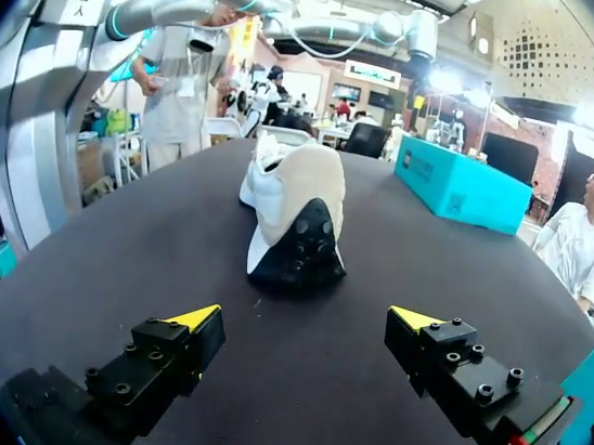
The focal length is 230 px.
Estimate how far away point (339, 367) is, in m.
0.136
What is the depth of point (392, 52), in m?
4.594
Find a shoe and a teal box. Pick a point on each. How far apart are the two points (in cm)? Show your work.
Shoe: pixel (294, 185), depth ≈ 16.5 cm
Teal box: pixel (465, 191), depth ≈ 39.4 cm
Gap across the image ≈ 35.1 cm
Depth gap = 39.4 − 16.5 = 22.9 cm
Total distance = √(gap across the image² + depth gap²) = √(35.1² + 22.9²) = 41.9 cm
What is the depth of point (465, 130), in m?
3.585
